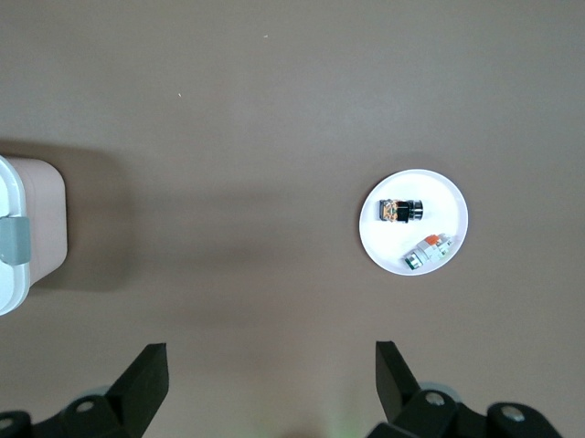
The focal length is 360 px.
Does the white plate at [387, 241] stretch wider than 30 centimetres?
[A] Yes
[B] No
B
